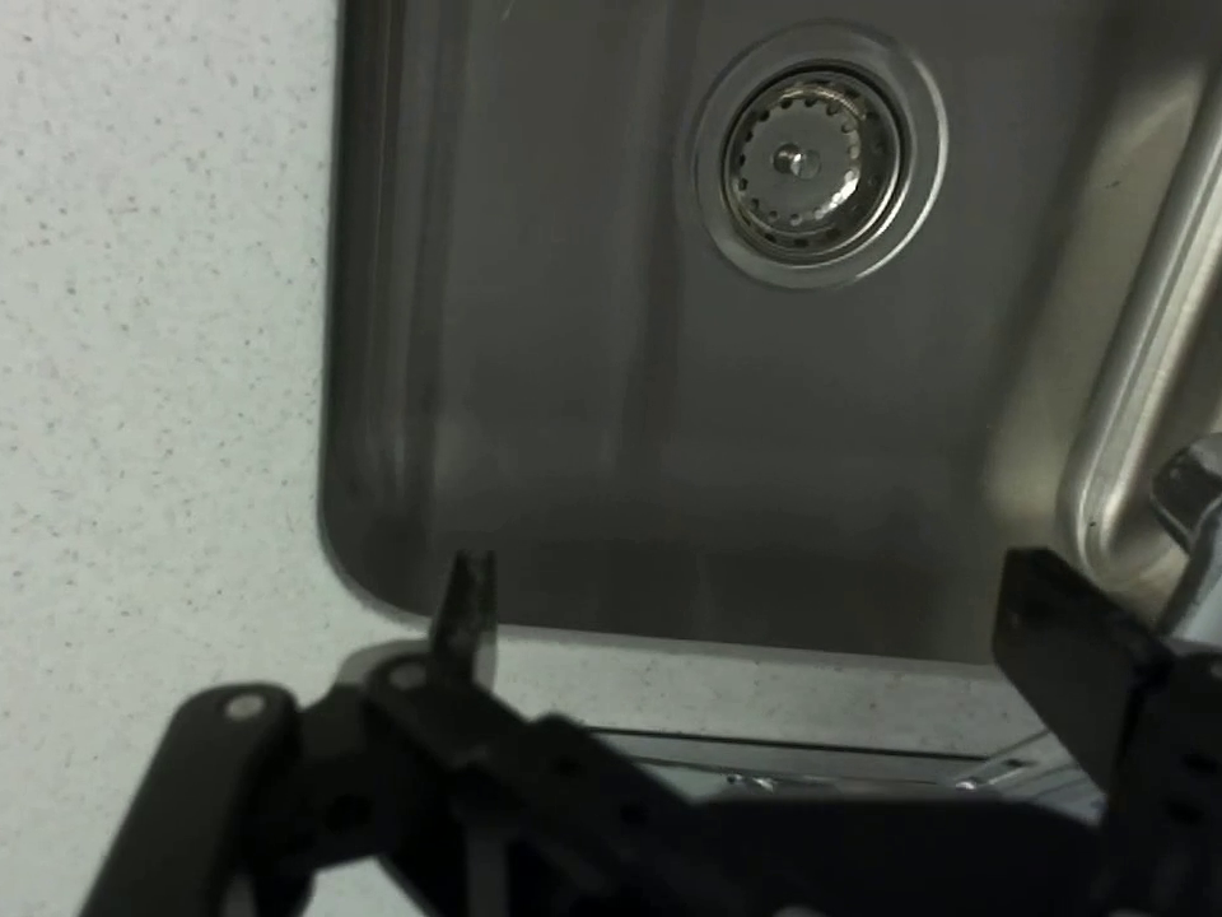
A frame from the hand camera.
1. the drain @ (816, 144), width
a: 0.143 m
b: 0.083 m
b
